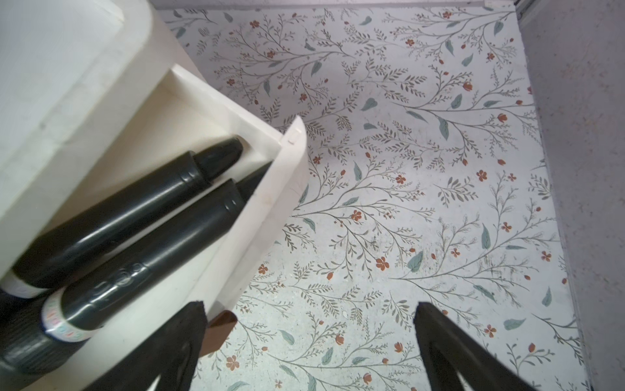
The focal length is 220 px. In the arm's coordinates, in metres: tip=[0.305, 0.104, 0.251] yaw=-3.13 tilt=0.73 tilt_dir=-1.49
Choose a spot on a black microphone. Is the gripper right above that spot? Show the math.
Black microphone: pixel (72, 245)
Spot straight below the gripper: (320, 272)
Gap right in the image ≈ -0.171 m
Gap up in the image ≈ 0.028 m
Image right, in the arm's axes = (cos(yaw), sin(yaw)) = (cos(-3.13), sin(-3.13)) = (-1.000, -0.012)
Image up, in the arm's axes = (-sin(yaw), cos(yaw)) = (0.012, -1.000)
Move = gap right · image right + gap up · image up = -0.171 · (-1.000, -0.012) + 0.028 · (0.012, -1.000) = (0.171, -0.026) m
Goal = tip + move = (0.305, 0.104) + (0.171, -0.026) = (0.476, 0.078) m
Length of the move = √(0.171² + (-0.026)²) = 0.173 m
Lined up (within 0.02 m)? 0.173 ≥ 0.02, so no
